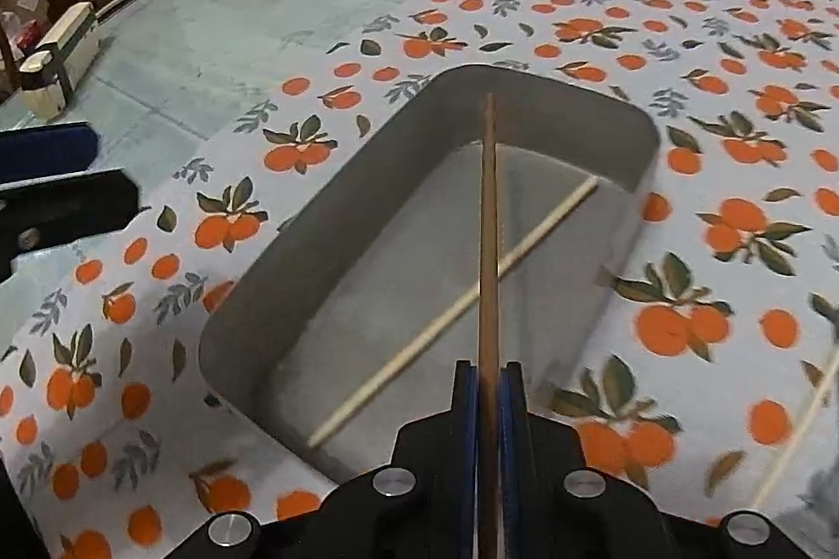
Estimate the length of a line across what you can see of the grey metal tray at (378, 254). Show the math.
Physical size: about 13.6 cm
Opposite edges: (338, 171), (568, 375)
Apparent size = sqrt((568 - 338)^2 + (375 - 171)^2) = 307 px
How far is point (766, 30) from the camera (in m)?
0.39
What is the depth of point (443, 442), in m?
0.09
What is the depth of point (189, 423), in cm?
21.1
